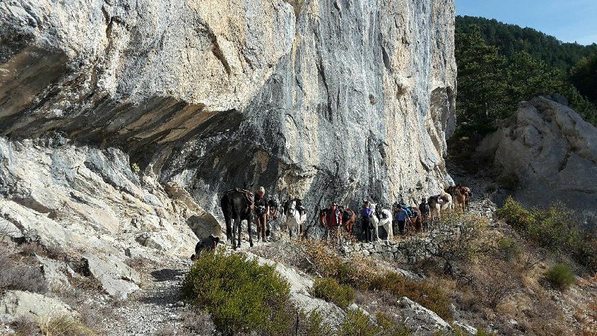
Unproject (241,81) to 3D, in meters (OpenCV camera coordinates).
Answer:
(-1.65, -2.52, 12.62)

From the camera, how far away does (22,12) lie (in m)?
6.94

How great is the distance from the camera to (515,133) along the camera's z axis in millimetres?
32031

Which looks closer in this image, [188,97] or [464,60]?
[188,97]

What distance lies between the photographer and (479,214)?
23.0 m

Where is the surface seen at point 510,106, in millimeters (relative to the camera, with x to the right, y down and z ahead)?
(17989, -5208, 36781)

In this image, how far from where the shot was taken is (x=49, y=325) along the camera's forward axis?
16.0ft

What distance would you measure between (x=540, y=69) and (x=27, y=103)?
139 ft

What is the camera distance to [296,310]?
23.9 ft

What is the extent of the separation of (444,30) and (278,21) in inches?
849

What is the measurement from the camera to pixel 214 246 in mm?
8891

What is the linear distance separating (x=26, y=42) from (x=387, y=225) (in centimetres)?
1389

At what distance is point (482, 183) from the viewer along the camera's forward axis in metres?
31.1

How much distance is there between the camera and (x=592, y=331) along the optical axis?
45.1ft

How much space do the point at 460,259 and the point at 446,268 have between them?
806 millimetres

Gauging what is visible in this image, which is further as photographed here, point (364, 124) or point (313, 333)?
point (364, 124)

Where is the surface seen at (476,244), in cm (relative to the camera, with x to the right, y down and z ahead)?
(710, 303, 1728)

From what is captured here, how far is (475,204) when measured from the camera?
26.2 m

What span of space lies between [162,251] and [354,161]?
32.8 feet

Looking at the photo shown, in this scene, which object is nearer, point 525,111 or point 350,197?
point 350,197

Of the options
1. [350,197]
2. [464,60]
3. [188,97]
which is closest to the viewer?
[188,97]

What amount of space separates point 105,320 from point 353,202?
44.0 feet

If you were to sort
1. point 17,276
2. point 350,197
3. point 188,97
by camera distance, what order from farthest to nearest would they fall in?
point 350,197
point 188,97
point 17,276
